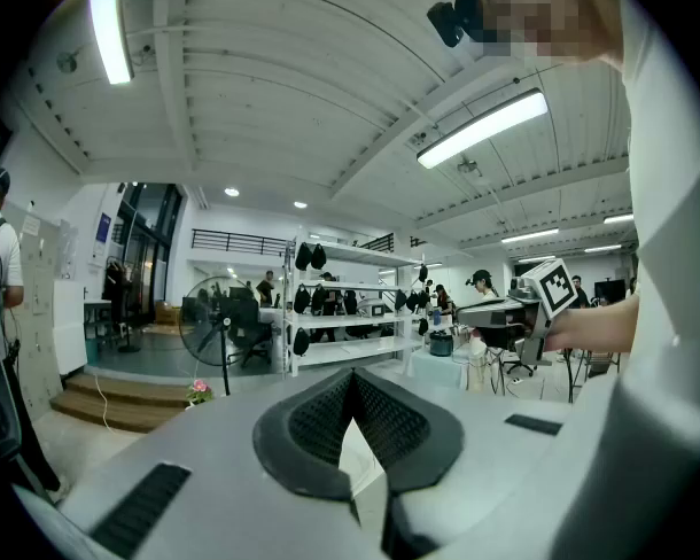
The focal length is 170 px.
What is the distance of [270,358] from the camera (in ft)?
7.718

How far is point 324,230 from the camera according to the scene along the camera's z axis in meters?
5.745

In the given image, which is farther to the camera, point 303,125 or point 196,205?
point 196,205

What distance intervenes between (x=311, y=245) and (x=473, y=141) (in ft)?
5.777

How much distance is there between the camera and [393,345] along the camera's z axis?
7.654 feet

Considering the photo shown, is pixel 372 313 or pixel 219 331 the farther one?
pixel 372 313

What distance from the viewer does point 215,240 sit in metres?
5.155

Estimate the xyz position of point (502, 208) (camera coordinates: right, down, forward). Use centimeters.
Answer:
(297.2, -142.3, 260.7)

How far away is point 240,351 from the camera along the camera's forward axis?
206.6cm

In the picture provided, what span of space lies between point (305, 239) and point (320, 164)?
110.5cm

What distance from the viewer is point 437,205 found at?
289.4 cm

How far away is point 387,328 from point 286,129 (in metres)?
3.590

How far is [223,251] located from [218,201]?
1804 millimetres

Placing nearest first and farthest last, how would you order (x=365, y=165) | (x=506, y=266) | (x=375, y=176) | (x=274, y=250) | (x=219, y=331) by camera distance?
(x=219, y=331), (x=365, y=165), (x=375, y=176), (x=506, y=266), (x=274, y=250)

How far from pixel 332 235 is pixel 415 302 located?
422.9 centimetres

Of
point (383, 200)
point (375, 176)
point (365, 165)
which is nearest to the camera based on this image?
point (365, 165)

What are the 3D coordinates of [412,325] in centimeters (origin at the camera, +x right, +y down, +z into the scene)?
(120.5, 87.4, 316.4)

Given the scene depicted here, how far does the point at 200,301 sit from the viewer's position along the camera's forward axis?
1.151 meters

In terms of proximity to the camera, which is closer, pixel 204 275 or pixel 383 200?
pixel 383 200

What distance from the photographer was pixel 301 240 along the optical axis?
1.662 metres

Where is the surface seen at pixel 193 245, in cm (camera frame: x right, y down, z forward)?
(-551.5, -125.7, 483.3)

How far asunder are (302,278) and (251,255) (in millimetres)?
5345

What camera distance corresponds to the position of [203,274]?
513.8 centimetres
